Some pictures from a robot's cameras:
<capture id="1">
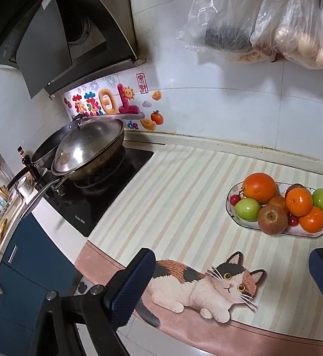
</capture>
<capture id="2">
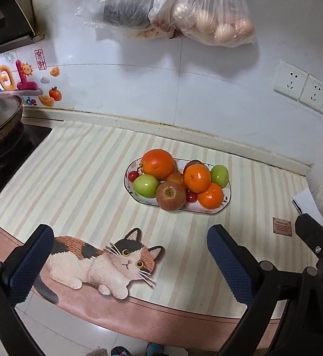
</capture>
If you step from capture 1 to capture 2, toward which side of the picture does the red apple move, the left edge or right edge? left edge
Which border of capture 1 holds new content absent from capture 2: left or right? left
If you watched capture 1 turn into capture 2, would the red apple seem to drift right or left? left
